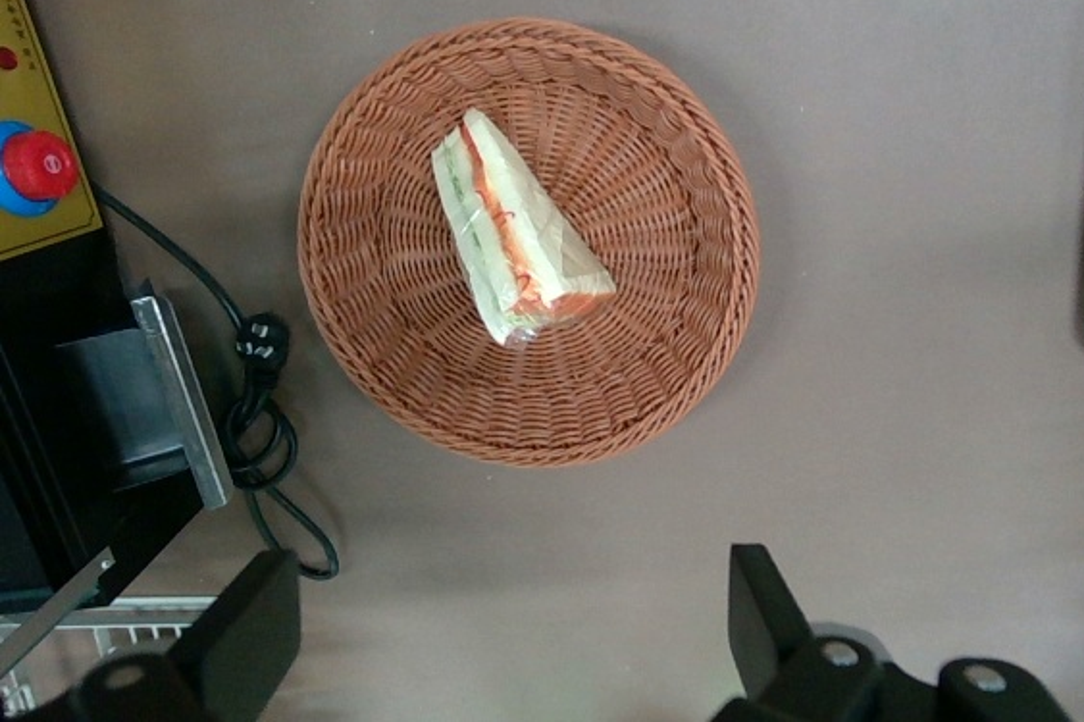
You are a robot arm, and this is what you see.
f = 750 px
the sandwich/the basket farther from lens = basket
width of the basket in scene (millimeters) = 290
